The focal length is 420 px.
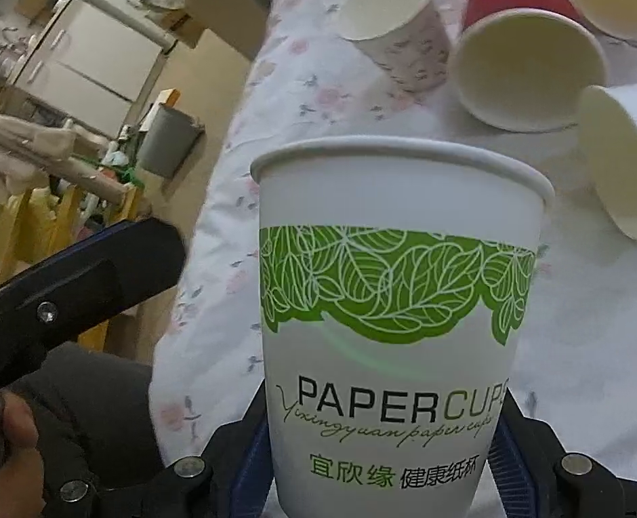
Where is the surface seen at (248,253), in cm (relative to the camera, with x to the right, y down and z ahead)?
(-5.3, -0.5, 31.5)

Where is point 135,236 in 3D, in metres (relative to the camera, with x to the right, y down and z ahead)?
(-0.045, -0.006, 0.095)

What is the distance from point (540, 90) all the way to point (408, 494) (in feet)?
0.70

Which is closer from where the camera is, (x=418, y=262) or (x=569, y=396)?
(x=418, y=262)

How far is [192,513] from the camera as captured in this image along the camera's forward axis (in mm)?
68

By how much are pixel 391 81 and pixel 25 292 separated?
0.957 feet

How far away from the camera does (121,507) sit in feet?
0.23

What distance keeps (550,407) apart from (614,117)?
133 millimetres

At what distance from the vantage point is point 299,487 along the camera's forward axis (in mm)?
83

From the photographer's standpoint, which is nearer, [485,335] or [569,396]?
[485,335]

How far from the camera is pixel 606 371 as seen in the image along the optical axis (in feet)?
0.49

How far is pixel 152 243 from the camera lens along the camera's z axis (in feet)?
0.32

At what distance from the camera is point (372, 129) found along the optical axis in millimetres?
294

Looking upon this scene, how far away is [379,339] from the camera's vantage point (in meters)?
0.07

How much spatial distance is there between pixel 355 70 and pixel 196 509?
1.102 feet

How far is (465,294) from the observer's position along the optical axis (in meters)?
0.07

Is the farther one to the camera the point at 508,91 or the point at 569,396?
the point at 508,91
